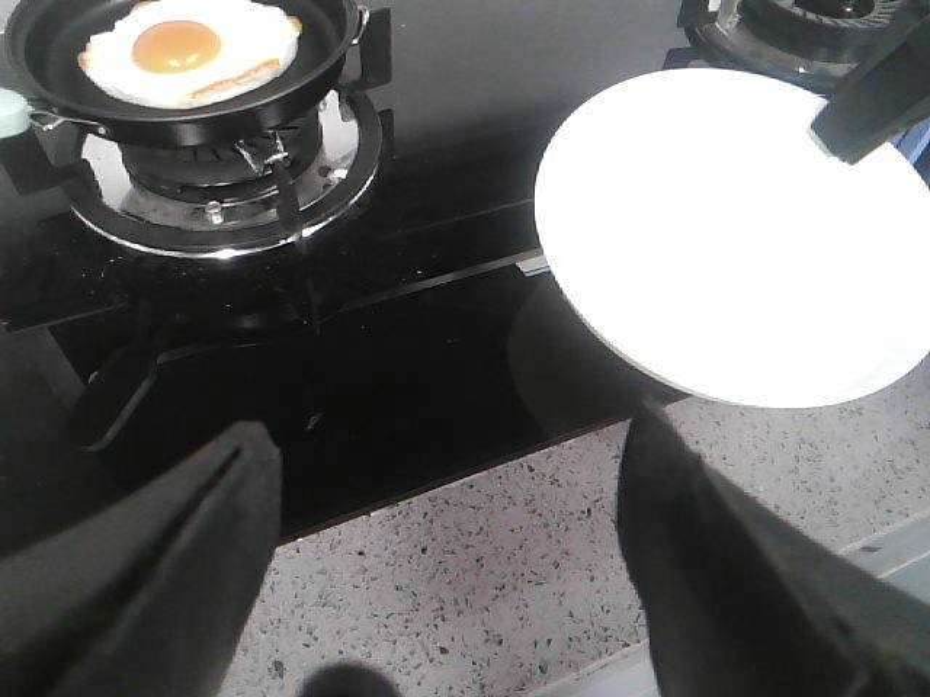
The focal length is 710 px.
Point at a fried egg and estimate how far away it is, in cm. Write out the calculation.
Pixel: (179, 54)
Edge pixels: (80, 54), (295, 54)
Apparent size = 295 − 80 = 215 px
True size ≈ 10.3 cm
Depth = focal length × true size ÷ apparent size = 710 × 10.3 ÷ 215 = 34.0 cm
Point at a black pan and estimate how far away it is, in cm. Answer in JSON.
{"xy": [47, 29], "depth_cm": 35.4}
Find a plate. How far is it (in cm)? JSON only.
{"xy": [747, 265], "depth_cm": 31.5}
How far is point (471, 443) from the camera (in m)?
0.307
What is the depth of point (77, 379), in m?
0.318
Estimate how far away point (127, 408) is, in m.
0.310
